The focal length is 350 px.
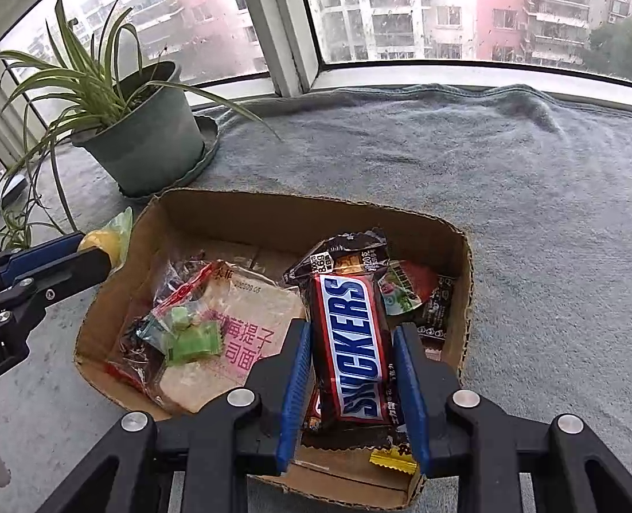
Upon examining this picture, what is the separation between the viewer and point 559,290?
0.219 meters

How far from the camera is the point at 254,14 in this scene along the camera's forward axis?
33.9 centimetres

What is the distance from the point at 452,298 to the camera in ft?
0.747

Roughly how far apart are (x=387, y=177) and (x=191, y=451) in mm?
298

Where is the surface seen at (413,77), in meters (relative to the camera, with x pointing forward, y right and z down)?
(0.385, 0.117, -0.221)

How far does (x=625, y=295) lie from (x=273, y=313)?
26.8 cm

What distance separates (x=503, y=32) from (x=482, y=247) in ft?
0.948

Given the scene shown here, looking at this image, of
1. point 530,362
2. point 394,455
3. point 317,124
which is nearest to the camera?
point 394,455

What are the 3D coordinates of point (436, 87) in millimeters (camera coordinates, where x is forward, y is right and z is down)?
(365, 139, -200)

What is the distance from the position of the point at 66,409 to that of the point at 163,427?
307 mm

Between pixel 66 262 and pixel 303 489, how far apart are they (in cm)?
15.5

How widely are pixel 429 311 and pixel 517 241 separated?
0.103 m

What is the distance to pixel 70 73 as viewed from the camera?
0.258 meters

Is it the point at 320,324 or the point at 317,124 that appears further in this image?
the point at 317,124

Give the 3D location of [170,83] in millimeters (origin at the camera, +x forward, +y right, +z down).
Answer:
(303, -151, -171)

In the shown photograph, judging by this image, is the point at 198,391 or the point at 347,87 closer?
the point at 198,391

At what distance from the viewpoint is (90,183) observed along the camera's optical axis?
0.469 metres

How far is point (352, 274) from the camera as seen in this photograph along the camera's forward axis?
12.7 centimetres

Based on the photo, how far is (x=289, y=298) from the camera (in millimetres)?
218

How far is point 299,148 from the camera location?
375 millimetres

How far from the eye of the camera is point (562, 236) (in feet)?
0.790

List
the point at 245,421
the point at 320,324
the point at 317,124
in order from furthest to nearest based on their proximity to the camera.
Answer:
1. the point at 317,124
2. the point at 320,324
3. the point at 245,421

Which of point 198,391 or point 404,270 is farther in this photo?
point 404,270
